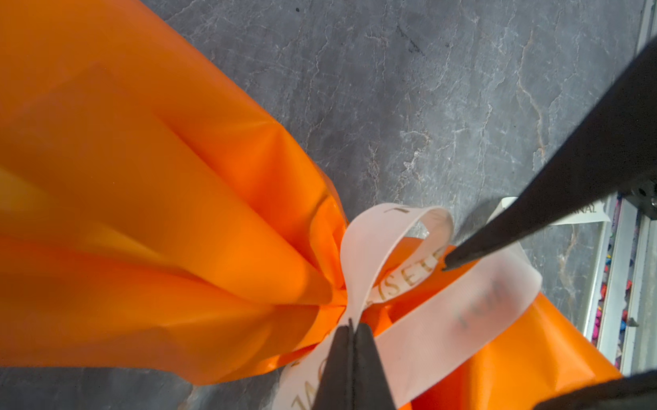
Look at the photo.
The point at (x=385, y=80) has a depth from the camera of 22.1 cm.
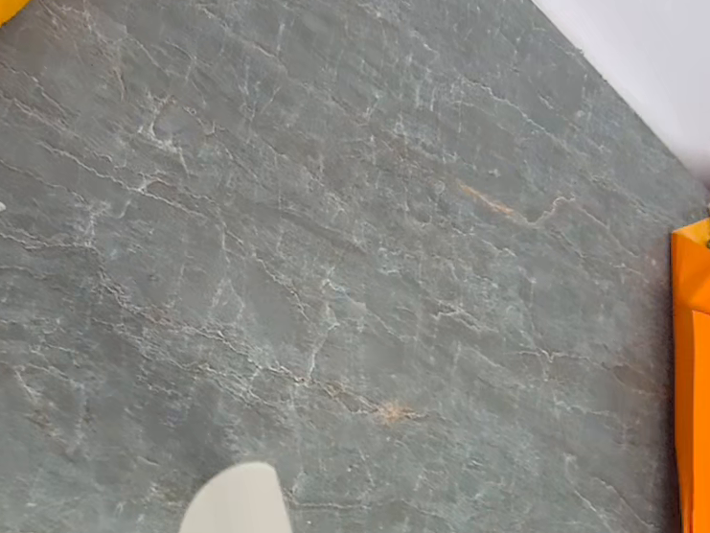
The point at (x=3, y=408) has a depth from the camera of 26.9 cm.
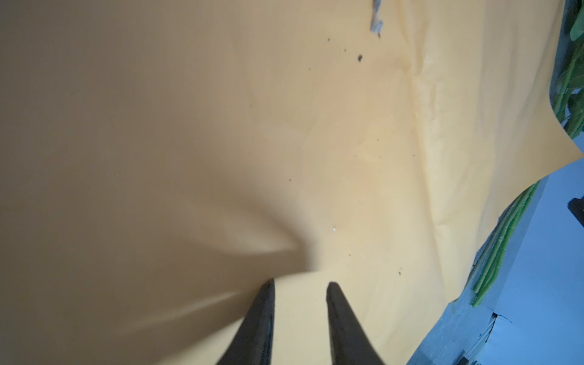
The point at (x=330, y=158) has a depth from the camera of 9.6 cm.
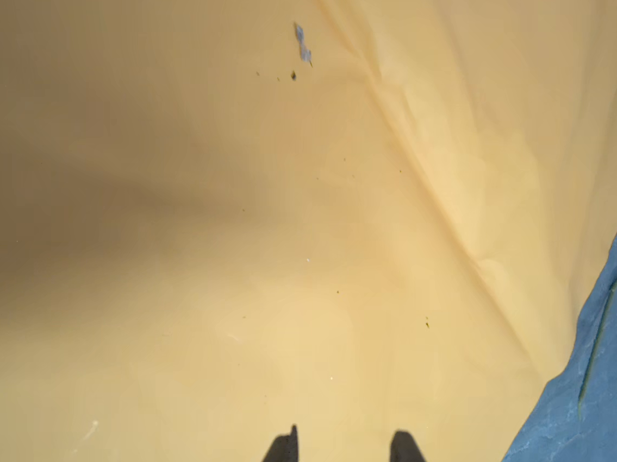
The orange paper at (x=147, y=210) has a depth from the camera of 14.4 cm.
